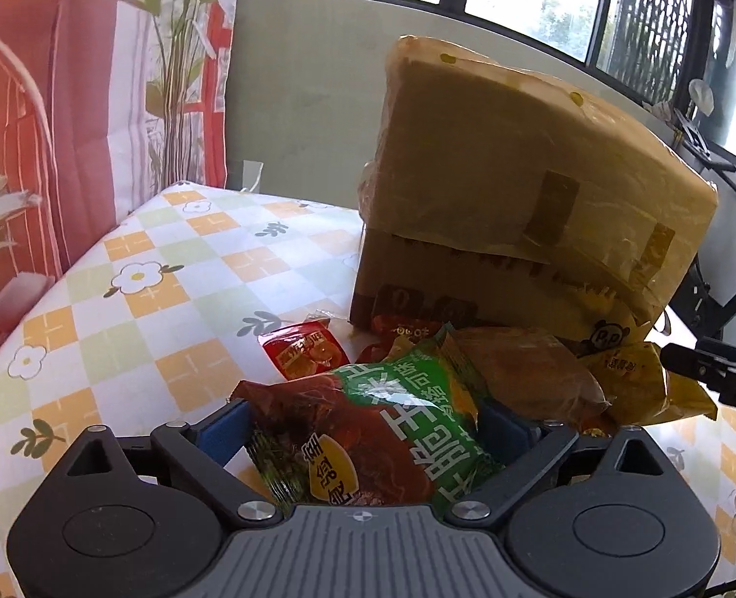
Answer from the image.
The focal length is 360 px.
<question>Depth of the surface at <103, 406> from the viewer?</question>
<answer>0.192m.</answer>
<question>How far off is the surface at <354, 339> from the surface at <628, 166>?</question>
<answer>0.253m.</answer>
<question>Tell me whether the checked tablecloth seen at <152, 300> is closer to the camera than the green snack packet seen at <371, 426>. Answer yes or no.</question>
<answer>No.</answer>
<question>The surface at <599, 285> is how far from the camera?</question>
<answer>0.254m.</answer>
